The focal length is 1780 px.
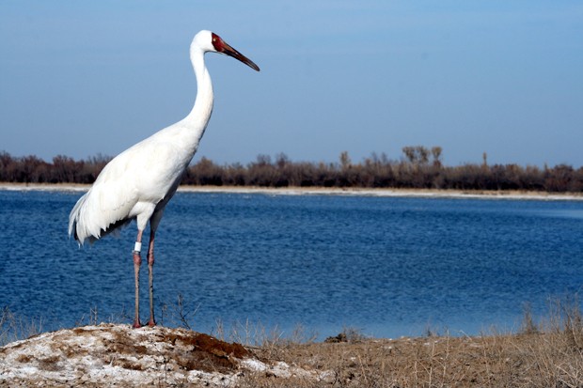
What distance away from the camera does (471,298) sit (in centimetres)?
3612

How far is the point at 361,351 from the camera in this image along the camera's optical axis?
17.8 m

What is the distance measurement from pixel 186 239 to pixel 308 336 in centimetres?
3735

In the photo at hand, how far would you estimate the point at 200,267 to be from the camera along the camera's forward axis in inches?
1725

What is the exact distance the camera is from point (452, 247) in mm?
60031

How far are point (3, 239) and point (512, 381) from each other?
140ft

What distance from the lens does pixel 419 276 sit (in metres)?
43.4

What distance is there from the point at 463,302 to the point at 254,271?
9077mm

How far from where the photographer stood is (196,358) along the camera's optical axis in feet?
46.8

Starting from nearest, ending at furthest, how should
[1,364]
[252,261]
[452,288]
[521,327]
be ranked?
[1,364] < [521,327] < [452,288] < [252,261]

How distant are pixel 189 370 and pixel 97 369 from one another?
31.4 inches

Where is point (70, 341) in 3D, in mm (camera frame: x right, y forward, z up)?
(-1749, 14062, -1166)

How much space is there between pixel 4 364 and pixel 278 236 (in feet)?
167

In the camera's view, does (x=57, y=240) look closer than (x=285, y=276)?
No

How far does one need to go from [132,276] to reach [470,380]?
24599 millimetres

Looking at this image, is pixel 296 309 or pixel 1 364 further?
pixel 296 309

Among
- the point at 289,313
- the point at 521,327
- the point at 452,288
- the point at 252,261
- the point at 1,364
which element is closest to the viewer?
the point at 1,364

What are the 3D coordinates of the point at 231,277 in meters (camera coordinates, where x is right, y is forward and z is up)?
(-1.34, 39.84, -1.87)

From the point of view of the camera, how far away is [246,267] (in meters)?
44.6

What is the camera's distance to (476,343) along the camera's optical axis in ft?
60.4

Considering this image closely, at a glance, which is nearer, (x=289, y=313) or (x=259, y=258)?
(x=289, y=313)

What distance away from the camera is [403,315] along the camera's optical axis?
30.7m

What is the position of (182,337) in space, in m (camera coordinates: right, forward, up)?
(-0.91, 14.85, -1.20)
